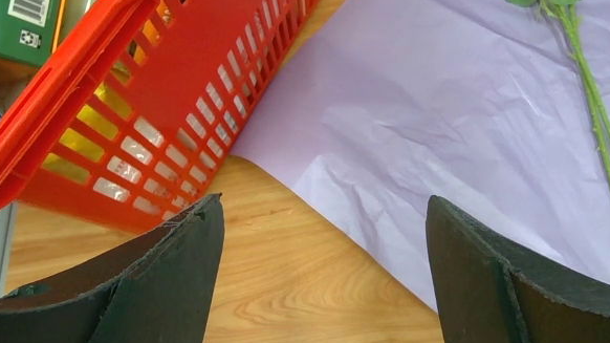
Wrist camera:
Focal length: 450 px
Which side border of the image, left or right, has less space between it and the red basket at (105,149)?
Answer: left
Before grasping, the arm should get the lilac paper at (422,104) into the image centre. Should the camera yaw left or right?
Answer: right
